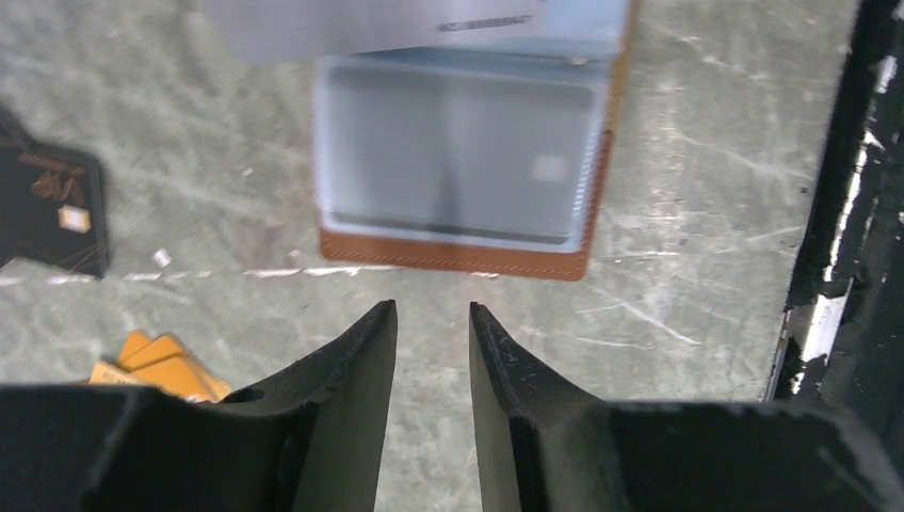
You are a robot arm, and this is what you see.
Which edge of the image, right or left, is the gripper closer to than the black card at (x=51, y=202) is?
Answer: Right
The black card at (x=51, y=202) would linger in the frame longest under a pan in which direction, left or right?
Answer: Left
